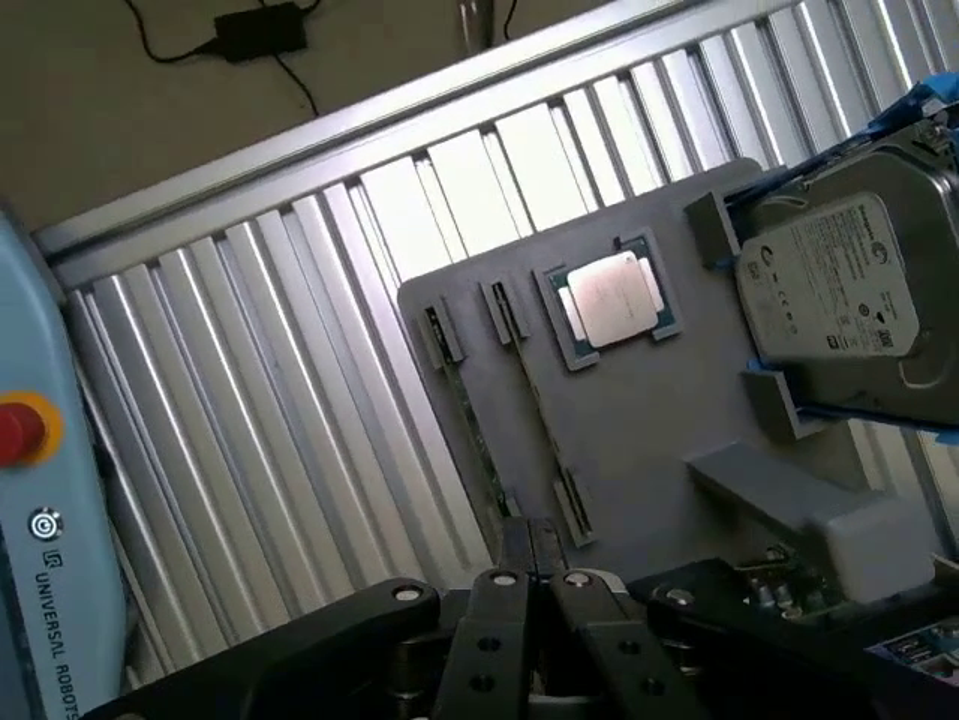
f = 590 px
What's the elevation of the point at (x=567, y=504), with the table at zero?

About 19 mm.

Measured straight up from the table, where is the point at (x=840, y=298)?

About 97 mm.

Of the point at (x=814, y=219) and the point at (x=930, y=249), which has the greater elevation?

The point at (x=930, y=249).

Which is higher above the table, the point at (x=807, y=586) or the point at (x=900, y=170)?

The point at (x=900, y=170).

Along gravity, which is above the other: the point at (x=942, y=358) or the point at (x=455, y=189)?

The point at (x=942, y=358).

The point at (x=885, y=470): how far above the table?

About 0 mm.

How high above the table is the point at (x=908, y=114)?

About 150 mm.

